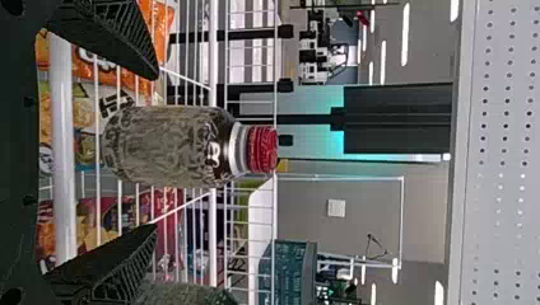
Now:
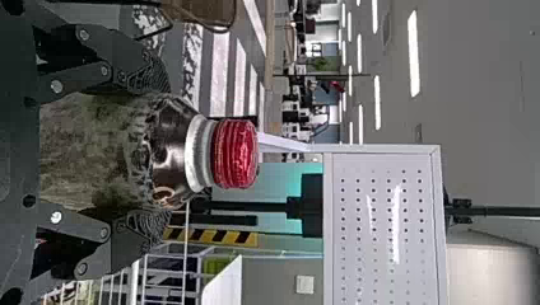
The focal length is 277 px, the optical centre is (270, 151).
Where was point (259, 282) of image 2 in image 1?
[289, 207]
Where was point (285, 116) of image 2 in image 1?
[302, 55]
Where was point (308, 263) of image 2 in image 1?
[341, 187]
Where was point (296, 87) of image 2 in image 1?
[313, 22]
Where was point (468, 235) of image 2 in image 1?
hidden
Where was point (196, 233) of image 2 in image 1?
hidden
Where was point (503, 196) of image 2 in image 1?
out of view
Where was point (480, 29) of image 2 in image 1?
out of view
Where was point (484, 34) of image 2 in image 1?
out of view
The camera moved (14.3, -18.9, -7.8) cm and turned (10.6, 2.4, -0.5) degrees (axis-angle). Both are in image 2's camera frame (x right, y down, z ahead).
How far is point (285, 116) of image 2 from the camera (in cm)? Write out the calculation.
Match in image 1: (302, 55)
Lens distortion: small
With the camera's turn undone = (302, 55) rotated by (-10.6, -2.4, 0.5) degrees = (290, 110)
Disparity in y = 110 - 116 = -6 px, too small to triangulate
Estimated depth ≈ 904.0 cm
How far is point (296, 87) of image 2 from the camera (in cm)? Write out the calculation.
Match in image 1: (313, 22)
Lens distortion: small
With the camera's turn undone = (313, 22) rotated by (-10.6, -2.4, 0.5) degrees = (300, 81)
Disparity in y = 81 - 87 = -6 px, too small to triangulate
Estimated depth ≈ 937.0 cm
